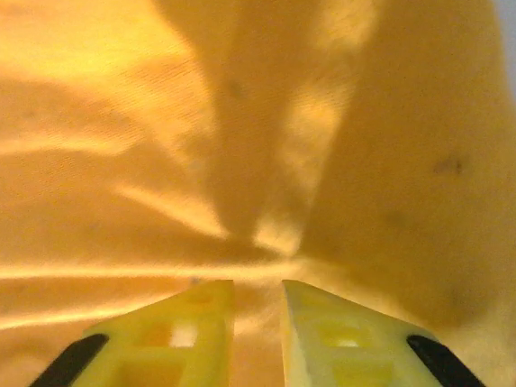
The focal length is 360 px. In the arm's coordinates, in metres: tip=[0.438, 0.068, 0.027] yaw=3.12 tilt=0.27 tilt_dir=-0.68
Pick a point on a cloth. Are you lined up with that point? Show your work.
Cloth: pixel (147, 133)
Spot straight below the gripper: (263, 283)
Offset right in the image ≈ -0.031 m
Offset up in the image ≈ 0.041 m
Image right, in the arm's axes = (cos(yaw), sin(yaw)) = (cos(3.12), sin(3.12)) = (-1.000, 0.022)
Image up, in the arm's axes = (-sin(yaw), cos(yaw)) = (-0.022, -1.000)
Move = offset right × image right + offset up × image up = -0.031 × (-1.000, 0.022) + 0.041 × (-0.022, -1.000) = (0.030, -0.042) m
Target = tip + move = (0.438, 0.068) + (0.030, -0.042) = (0.468, 0.026) m
Distance to move = √(0.030² + (-0.042)²) = 0.052 m
Lined up (within 0.02 m)? 0.052 ≥ 0.02, so no
